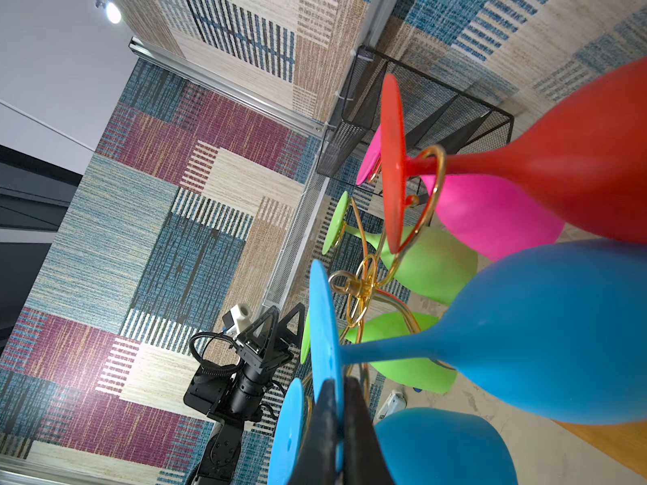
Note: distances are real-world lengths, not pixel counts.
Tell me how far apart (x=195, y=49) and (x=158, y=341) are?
2.331 feet

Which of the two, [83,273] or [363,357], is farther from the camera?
[83,273]

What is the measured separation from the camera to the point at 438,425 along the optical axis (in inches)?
8.24

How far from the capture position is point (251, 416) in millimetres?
515

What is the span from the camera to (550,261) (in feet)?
0.375

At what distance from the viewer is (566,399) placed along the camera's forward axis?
9.6cm

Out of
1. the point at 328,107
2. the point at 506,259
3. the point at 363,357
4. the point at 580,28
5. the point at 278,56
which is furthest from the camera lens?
the point at 328,107

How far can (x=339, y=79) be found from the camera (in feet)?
1.946

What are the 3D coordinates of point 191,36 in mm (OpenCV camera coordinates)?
(-301, -445, 643)

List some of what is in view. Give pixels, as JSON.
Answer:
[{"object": "blue wine glass", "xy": [585, 332]}]

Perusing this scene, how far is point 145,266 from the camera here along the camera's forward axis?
0.763m

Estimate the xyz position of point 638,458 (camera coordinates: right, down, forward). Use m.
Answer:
(0.295, 0.189, 0.240)

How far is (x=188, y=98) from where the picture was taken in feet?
2.604

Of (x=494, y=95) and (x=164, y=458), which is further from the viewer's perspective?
(x=164, y=458)

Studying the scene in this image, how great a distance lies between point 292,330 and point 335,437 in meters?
0.537

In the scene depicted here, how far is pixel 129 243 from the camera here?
29.85 inches

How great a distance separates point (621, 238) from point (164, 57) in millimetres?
984

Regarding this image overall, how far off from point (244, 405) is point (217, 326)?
32.8 cm
